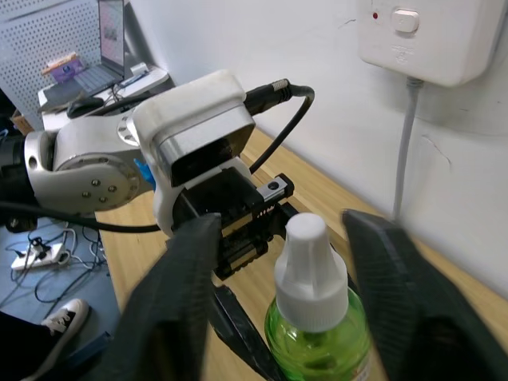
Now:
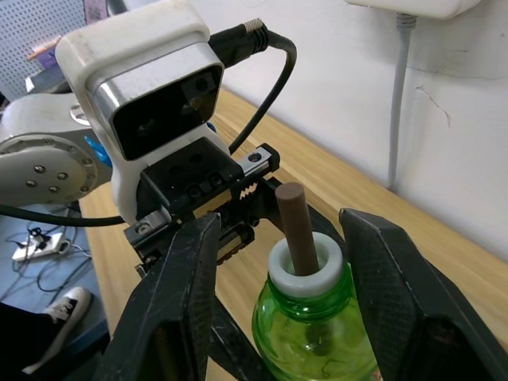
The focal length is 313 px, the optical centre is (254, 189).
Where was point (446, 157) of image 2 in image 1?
[447, 198]
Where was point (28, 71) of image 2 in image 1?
[41, 84]
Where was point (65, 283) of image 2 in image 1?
[62, 294]
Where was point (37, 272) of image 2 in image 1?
[35, 282]
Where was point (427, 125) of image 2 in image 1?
[431, 168]
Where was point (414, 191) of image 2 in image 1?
[417, 224]
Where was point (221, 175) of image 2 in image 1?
moved
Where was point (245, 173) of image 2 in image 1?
moved
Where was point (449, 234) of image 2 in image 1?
[449, 267]
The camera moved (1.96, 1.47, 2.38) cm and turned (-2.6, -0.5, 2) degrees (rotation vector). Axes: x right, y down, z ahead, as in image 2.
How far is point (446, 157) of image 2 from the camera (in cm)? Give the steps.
In image 1: (447, 198)
Lens distortion: small
With the camera's turn undone = (447, 198) rotated by (2.6, 0.5, -2) degrees = (451, 177)
Disparity in y = 177 - 157 = 20 px
Pixels from centre = 177 - 189 = -12 px
Depth = (focal length * move down - pixels from centre * move ahead) / disparity = (313 * 1.47 - (-12) * 2.38) / 20 = (460.11 - (-28.56)) / 20 = 488.67 / 20 = 24.4 cm
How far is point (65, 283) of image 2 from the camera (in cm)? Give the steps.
In image 1: (62, 294)
Lens distortion: small
With the camera's turn undone = (62, 294) rotated by (2.6, 0.5, -2) degrees = (72, 284)
Disparity in x = 72 - 65 = 7 px, too small to triangulate
Depth ≈ 126.2 cm
